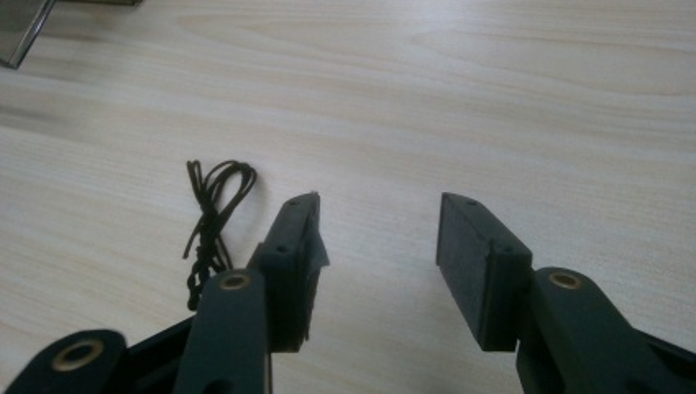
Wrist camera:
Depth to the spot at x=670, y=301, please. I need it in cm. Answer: The spot at x=670, y=301 sits about 11.8 cm away.
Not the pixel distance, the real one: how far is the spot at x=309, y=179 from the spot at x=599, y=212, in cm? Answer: My estimate is 11.6 cm.
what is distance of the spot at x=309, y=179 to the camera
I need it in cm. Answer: Roughly 15.9 cm from the viewpoint.
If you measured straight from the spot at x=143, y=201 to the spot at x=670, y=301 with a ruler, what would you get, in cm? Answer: Somewhere around 21.5 cm.
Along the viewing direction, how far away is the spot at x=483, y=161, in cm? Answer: That's 14.9 cm.
